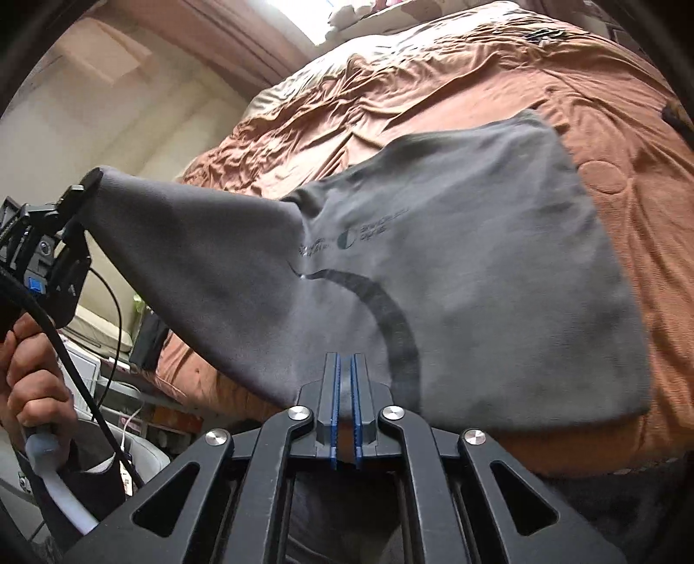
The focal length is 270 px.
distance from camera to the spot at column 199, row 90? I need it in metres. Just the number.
1.203
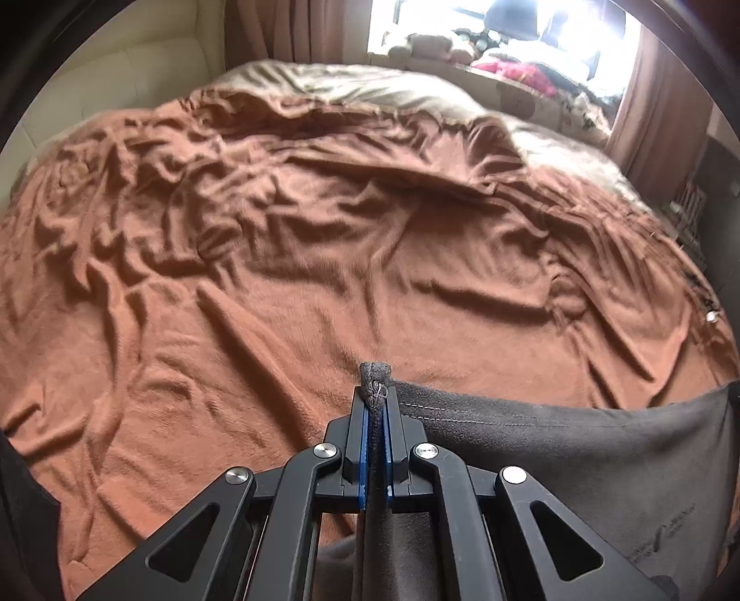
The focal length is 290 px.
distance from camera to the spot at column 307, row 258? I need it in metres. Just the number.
0.254
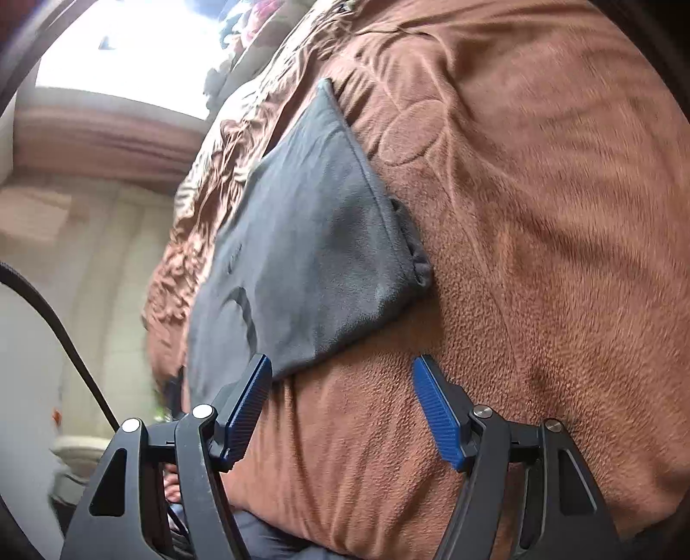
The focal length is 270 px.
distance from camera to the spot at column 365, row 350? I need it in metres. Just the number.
0.172
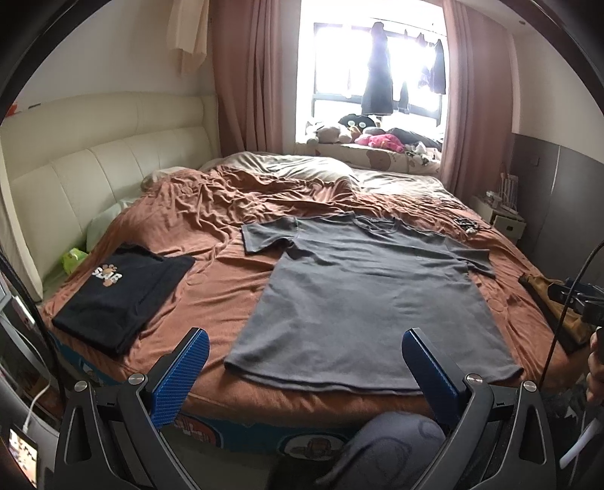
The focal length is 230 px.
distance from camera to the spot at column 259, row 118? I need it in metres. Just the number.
1.497
